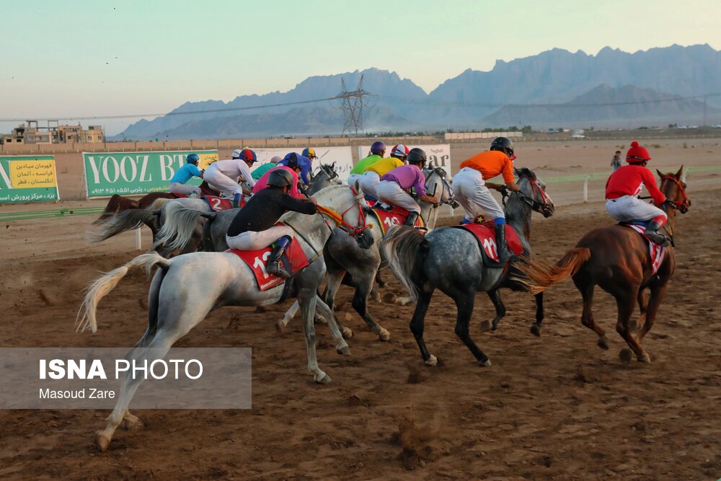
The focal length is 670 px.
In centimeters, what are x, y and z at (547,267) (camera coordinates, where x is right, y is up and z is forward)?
(227, -33, 815)

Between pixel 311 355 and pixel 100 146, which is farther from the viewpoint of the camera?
pixel 100 146

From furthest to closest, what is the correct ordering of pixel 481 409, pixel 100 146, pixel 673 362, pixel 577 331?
pixel 100 146 → pixel 577 331 → pixel 673 362 → pixel 481 409

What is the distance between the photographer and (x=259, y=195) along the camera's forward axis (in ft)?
24.6

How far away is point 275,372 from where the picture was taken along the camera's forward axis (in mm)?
8195

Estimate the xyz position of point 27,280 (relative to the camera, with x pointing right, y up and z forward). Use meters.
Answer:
(-6.60, -0.79, 13.30)

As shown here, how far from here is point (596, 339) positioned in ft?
30.3

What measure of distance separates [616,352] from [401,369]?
2.84 m

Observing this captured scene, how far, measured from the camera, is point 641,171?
27.9ft

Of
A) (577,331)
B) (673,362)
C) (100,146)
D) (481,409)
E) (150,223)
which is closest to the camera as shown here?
(481,409)

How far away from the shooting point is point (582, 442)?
6.00m

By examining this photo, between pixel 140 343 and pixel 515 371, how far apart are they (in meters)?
4.34

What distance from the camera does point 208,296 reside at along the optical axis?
21.5 feet

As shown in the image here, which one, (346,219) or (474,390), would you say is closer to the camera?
(474,390)

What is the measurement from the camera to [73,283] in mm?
12812

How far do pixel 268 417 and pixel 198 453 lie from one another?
979 millimetres

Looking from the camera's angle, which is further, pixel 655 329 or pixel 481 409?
pixel 655 329

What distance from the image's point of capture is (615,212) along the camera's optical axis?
8.69 meters

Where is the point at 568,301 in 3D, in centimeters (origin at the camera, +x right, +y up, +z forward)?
(353, -103, 1137)

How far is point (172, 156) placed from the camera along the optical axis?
2556 centimetres

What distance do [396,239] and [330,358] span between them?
186 cm

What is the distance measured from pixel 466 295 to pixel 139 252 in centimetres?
1044

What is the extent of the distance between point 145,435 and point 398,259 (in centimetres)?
354
